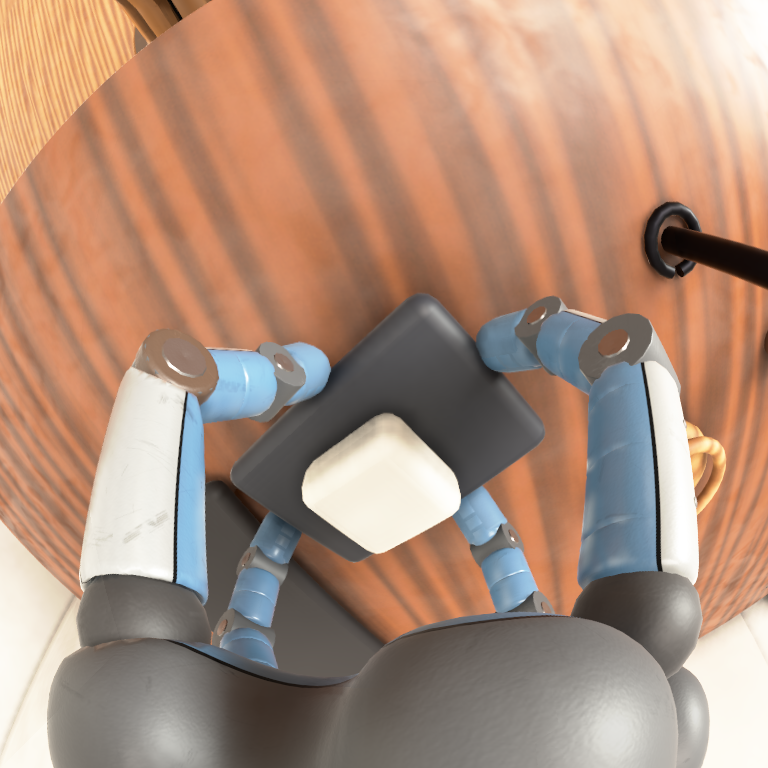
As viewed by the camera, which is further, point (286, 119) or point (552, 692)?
point (286, 119)

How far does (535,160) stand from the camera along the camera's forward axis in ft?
0.487

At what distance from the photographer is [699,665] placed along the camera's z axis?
1.311 feet

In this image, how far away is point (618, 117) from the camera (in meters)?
0.134

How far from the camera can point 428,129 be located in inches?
5.68

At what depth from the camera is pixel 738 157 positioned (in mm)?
131

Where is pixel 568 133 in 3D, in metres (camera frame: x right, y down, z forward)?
(0.087, -0.118, 0.141)

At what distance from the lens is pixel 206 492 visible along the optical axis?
22.1cm

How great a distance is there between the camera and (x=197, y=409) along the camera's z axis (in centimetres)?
7.9

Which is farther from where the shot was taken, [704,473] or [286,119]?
[704,473]

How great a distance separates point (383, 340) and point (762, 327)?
273 millimetres

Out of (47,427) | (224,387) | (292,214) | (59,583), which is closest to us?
(224,387)

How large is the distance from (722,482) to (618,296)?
232mm

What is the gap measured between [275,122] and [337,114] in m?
0.028

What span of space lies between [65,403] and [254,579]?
0.191 meters

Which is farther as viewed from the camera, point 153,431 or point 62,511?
point 62,511

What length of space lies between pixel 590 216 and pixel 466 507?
15.5 cm

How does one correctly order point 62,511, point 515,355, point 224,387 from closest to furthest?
point 224,387 < point 515,355 < point 62,511

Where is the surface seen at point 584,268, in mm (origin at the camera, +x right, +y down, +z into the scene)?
(101, -58, 171)

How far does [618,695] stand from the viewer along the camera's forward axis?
2.1 cm

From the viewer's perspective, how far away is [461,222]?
16.4 cm

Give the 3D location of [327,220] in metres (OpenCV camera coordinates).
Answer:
(-0.026, -0.074, 0.164)

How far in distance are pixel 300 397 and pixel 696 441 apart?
0.220 m
